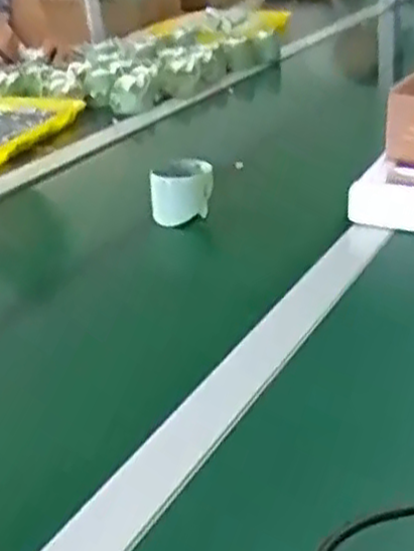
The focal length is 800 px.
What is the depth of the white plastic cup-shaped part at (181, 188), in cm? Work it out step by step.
Endpoints: (181, 158), (181, 225)
True size ≈ 7.1 cm
Size in pixels = 225 - 158 = 67 px
Distance = focal length × true size / size in pixels = 800 × 7.1 / 67 = 84.8 cm
